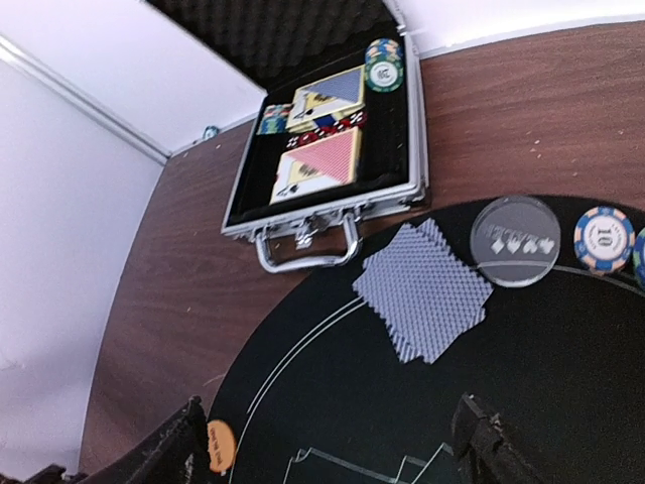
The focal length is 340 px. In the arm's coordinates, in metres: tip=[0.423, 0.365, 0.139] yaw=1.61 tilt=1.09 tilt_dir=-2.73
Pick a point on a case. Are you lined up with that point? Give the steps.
Case: pixel (287, 44)
Going straight down, the gripper lands at: (448, 418)
Error right in the picture: about -0.080 m
Error up in the picture: about 0.381 m
Picture right, in the arm's axes = (cos(yaw), sin(yaw)) = (cos(1.61), sin(1.61)) = (-0.039, 0.999)
Picture up, in the arm's axes = (-sin(yaw), cos(yaw)) = (-0.999, -0.039)
Move = error right * picture right + error up * picture up = -0.080 * (-0.039, 0.999) + 0.381 * (-0.999, -0.039) = (-0.377, -0.095) m
Goal = tip + move = (0.423, 0.365) + (-0.377, -0.095) = (0.046, 0.270) m
Length of the move = sqrt((-0.377)^2 + (-0.095)^2) = 0.389 m
Lined up (within 0.02 m)? 0.389 >= 0.02, so no
